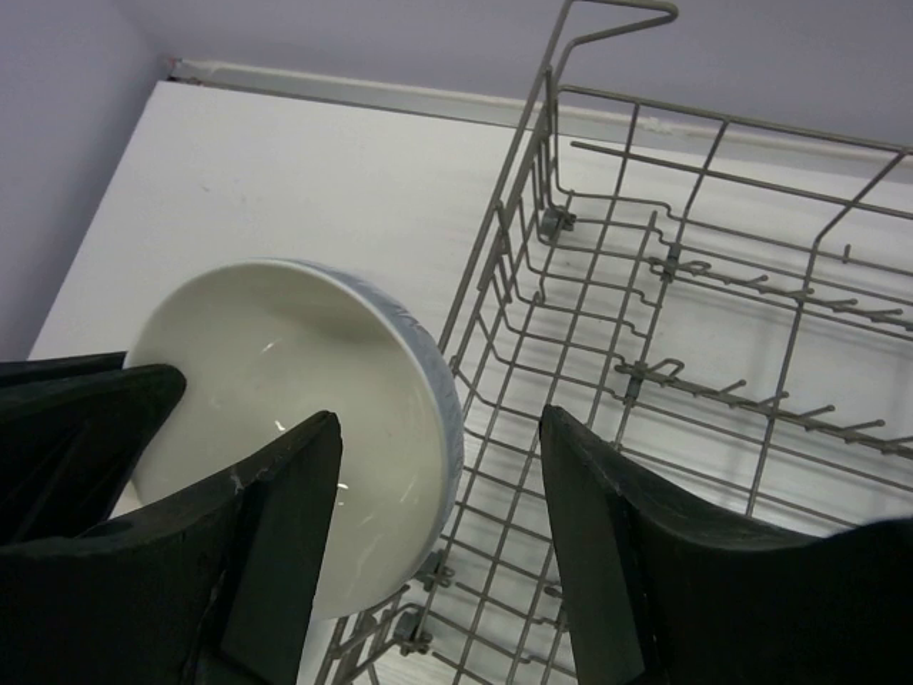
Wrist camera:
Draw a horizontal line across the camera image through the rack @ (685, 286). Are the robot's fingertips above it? No.
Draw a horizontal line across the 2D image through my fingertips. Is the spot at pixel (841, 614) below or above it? Below.
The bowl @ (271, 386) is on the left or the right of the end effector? Left!
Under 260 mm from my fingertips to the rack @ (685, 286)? No.
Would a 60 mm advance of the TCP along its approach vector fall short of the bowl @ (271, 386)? No.
